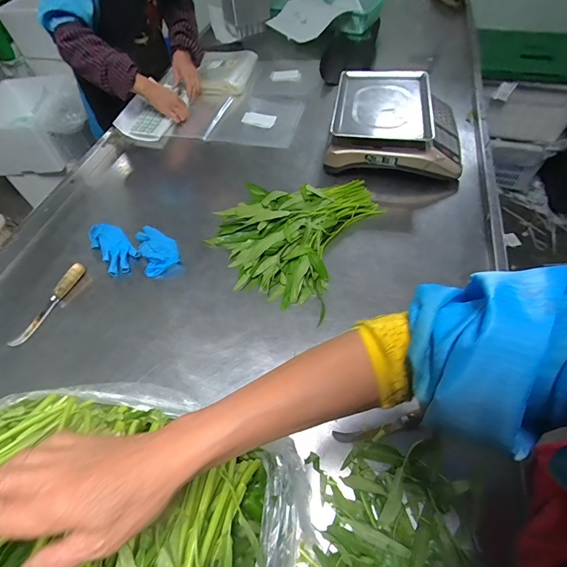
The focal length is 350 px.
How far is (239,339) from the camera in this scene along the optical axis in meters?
0.672

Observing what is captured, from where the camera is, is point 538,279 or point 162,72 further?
point 162,72

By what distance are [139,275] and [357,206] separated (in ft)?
1.721

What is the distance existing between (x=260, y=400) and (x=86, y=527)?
0.447 feet

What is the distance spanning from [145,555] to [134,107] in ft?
4.034

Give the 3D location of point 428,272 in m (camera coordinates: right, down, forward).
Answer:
(0.306, -0.023, 0.734)

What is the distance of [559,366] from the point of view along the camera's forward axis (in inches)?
8.01

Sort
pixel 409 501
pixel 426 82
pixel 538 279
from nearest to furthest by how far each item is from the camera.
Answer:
1. pixel 538 279
2. pixel 409 501
3. pixel 426 82

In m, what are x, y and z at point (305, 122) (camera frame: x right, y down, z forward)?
(0.068, -0.494, 1.063)

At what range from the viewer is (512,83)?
1.568m

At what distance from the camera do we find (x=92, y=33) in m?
0.929

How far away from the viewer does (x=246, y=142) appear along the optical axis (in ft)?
3.353

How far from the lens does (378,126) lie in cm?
88.8

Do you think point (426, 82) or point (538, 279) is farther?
point (426, 82)

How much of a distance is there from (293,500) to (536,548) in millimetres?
272

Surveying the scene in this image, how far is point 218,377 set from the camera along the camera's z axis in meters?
0.634

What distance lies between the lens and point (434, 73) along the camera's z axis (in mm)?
1529

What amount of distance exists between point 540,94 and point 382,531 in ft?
6.217

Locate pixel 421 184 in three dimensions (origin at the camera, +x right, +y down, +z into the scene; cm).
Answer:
(35.6, -25.5, 89.5)

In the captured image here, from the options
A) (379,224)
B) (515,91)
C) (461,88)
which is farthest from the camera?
(515,91)

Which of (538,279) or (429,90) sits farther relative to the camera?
(429,90)

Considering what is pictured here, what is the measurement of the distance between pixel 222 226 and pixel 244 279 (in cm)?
16.9

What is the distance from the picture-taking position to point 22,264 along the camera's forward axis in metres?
0.825
